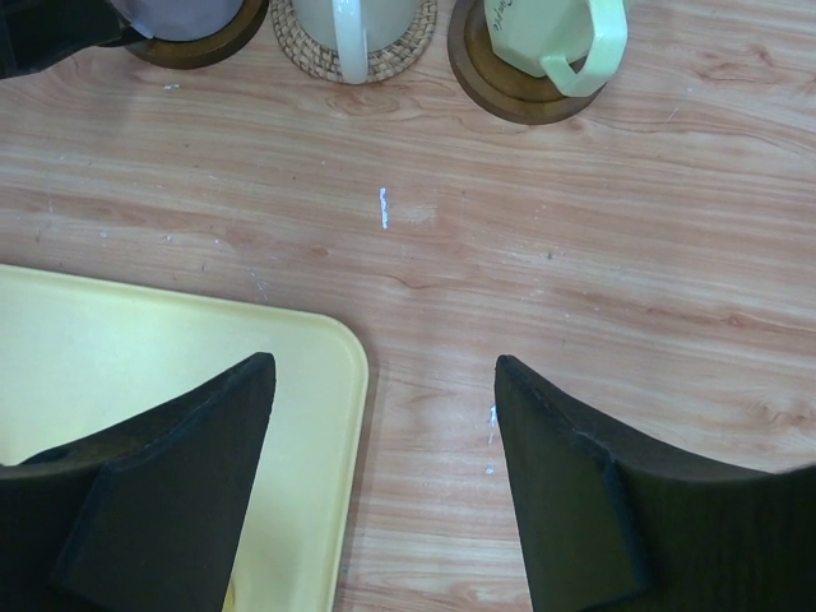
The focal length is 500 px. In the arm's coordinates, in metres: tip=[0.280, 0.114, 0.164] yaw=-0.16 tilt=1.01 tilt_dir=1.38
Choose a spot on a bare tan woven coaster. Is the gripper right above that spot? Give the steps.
Bare tan woven coaster: at (315, 58)
Going straight down, the gripper lands at: (382, 371)
Error right in the image ≈ -0.044 m
Error up in the image ≈ 0.197 m
Image right, in the arm's axes = (cos(yaw), sin(yaw)) = (cos(-0.16), sin(-0.16)) = (0.987, -0.159)
Image up, in the arm's axes = (-sin(yaw), cos(yaw)) = (0.159, 0.987)
Move = error right · image right + error up · image up = -0.044 · (0.987, -0.159) + 0.197 · (0.159, 0.987) = (-0.012, 0.201) m
Target = tip + move = (0.280, 0.114) + (-0.012, 0.201) = (0.268, 0.315) m
Length of the move = √((-0.012)² + 0.201²) = 0.201 m
Lined up (within 0.02 m)? 0.201 ≥ 0.02, so no
